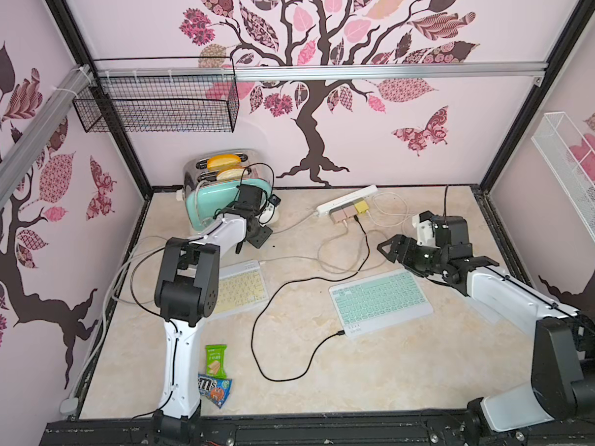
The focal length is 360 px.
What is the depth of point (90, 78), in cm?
88.7
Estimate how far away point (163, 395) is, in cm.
64.2
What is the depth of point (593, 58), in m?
0.883
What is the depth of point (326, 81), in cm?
99.0
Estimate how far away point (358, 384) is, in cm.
83.0
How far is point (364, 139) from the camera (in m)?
1.141
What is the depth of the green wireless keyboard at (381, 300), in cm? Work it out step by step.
Opposite edges: (374, 275), (388, 326)
Real span ≈ 14.5 cm
Span in the image = √((388 − 374)² + (326 − 275)²) = 53 px
Depth = focal length × real span ÷ span in the image = 360 × 14.5 ÷ 53 = 98.5 cm
